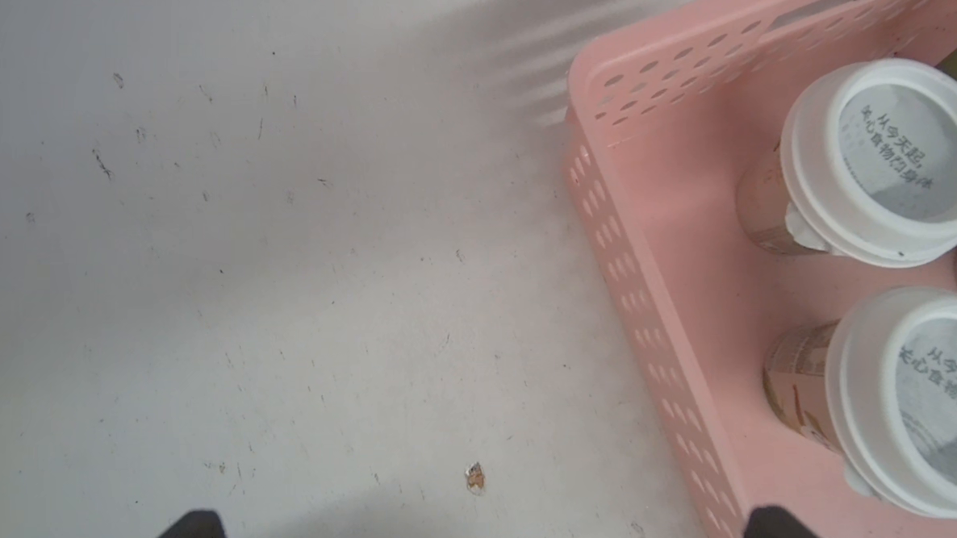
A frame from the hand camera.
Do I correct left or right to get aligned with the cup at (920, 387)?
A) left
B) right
B
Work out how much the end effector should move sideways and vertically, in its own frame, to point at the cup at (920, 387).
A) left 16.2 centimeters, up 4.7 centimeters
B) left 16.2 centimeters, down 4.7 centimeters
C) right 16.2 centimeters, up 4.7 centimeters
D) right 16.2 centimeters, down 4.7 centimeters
D
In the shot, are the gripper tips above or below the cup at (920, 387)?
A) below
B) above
A
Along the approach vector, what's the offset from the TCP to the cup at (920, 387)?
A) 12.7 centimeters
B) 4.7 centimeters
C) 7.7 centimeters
C
